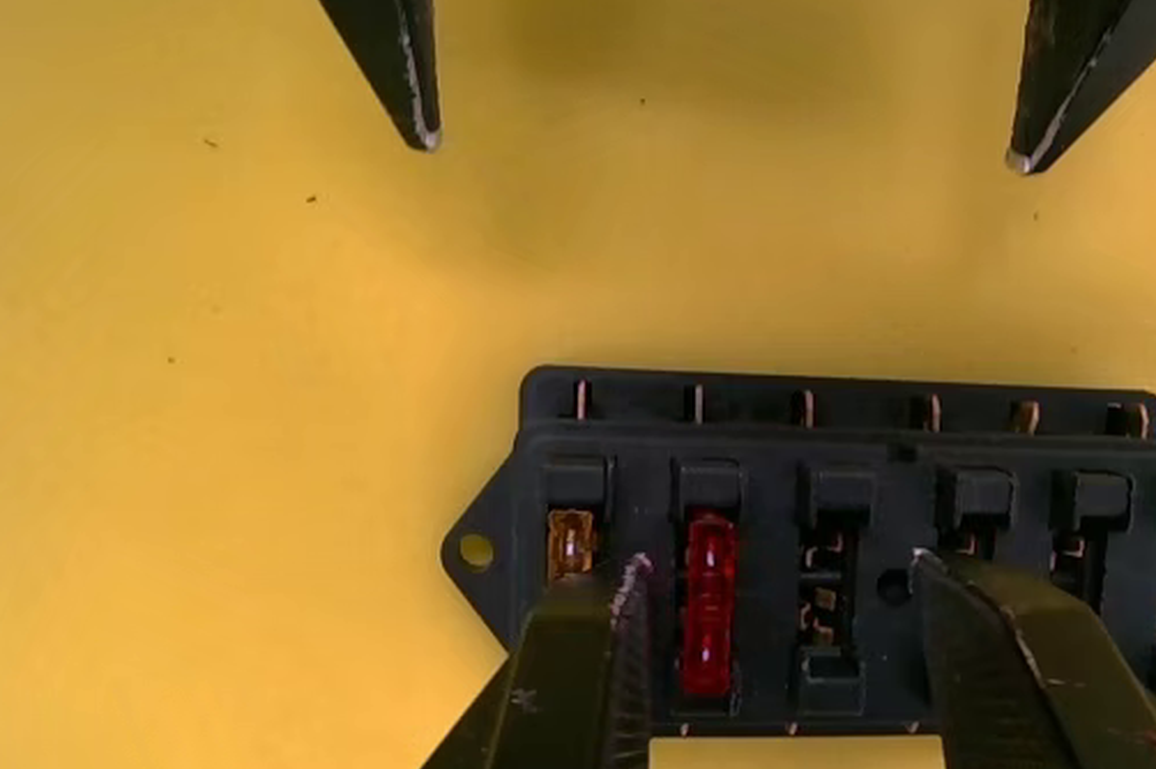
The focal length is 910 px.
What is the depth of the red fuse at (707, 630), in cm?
10.0
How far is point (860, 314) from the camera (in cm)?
12.7
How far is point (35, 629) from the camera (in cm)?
11.3
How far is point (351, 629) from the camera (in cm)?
12.0
